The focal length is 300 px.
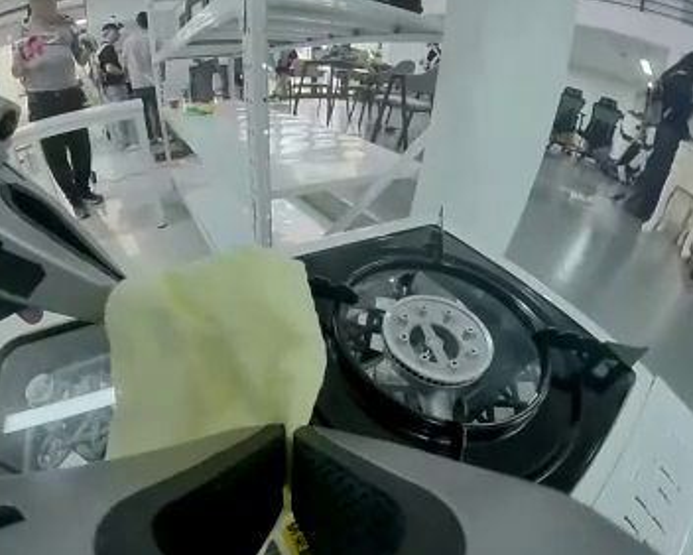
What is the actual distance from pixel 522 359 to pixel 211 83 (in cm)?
261.3

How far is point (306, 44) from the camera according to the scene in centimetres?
120.2

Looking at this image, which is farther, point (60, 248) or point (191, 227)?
point (191, 227)

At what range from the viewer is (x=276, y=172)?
755mm

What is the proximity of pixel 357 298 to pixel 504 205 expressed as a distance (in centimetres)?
75.9

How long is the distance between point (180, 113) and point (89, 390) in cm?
195.3

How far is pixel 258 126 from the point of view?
0.509 meters

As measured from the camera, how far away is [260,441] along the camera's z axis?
8.9 cm

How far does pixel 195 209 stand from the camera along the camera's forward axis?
5.204 feet

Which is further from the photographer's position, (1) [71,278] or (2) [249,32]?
(2) [249,32]

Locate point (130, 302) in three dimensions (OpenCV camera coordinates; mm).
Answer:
(-101, 11, 117)

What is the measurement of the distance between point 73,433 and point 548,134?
3.462 ft

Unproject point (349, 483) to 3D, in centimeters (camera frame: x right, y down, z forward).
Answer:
(0.3, 5.7, 7.3)

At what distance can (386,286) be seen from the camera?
8.21 inches

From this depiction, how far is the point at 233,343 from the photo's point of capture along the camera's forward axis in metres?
0.121

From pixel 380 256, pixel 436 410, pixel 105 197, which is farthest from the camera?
pixel 105 197

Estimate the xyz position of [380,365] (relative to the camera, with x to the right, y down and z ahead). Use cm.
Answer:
(1.9, 4.7, 15.7)

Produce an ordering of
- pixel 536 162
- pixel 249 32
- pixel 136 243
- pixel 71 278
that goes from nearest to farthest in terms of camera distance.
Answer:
pixel 71 278 < pixel 249 32 < pixel 536 162 < pixel 136 243

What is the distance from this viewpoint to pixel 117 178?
226.5cm

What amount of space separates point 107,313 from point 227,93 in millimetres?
2587

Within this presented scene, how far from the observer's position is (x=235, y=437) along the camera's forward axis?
0.287ft

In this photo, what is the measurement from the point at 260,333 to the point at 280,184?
2.090 ft

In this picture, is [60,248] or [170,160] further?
[170,160]
